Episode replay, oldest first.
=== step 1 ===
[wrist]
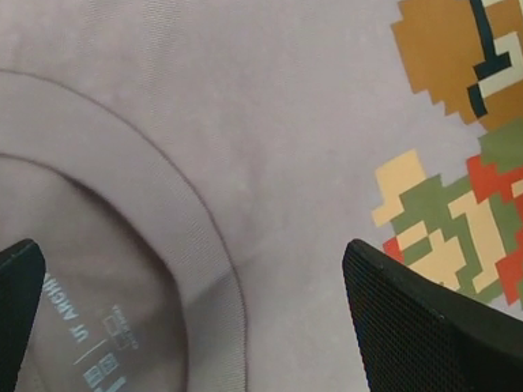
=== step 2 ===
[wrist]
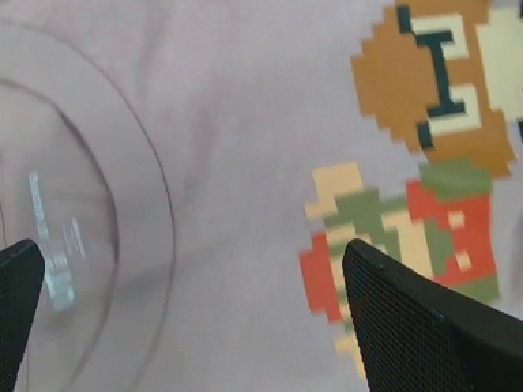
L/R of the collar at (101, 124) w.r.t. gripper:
left
